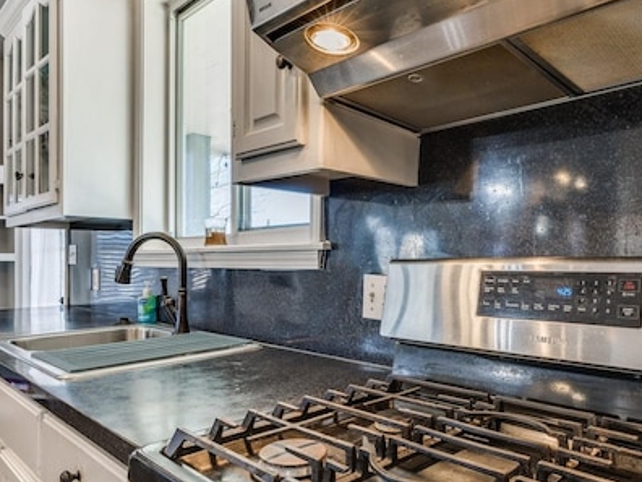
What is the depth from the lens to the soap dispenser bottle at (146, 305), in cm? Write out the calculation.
Opposite edges: (148, 282), (147, 323)
True size parallel to the image plane ~ 16.8 cm
Size in the image = sqrt((148 - 147)**2 + (323 - 282)**2) = 41 px
Focal length ~ 520 px
Depth = focal length * true size / size in the image = 520 * 16.8 / 41 = 213.1 cm
